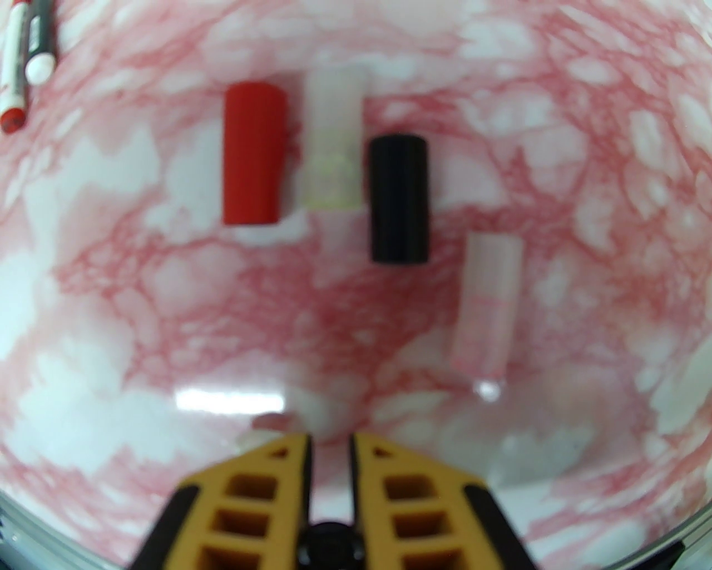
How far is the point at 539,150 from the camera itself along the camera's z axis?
0.09 meters

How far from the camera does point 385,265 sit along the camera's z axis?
3.90 inches

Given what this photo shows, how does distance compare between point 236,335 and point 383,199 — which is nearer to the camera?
point 383,199

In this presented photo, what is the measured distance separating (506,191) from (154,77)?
0.395ft

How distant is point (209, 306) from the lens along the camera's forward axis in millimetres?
107

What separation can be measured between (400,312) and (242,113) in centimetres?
6.7

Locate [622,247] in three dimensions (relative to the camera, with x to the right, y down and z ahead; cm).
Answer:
(9.0, -0.7, 8.8)

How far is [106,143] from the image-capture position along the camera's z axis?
11.0 centimetres

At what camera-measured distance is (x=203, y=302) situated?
0.353 feet

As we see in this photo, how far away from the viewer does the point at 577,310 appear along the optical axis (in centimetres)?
9.2

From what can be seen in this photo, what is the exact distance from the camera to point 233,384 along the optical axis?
108 mm

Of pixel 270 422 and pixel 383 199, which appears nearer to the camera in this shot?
pixel 383 199

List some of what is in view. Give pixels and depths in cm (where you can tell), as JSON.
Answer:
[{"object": "black cap", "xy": [399, 200], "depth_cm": 8.5}, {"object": "red cap", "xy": [253, 153], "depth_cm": 8.9}, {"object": "clear-white cap", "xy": [333, 145]}]

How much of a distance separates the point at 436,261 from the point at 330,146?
0.134 feet

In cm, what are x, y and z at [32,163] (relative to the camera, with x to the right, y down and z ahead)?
(-13.7, -4.8, 11.7)

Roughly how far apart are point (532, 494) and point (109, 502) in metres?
0.19

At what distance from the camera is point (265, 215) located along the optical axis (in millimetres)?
92
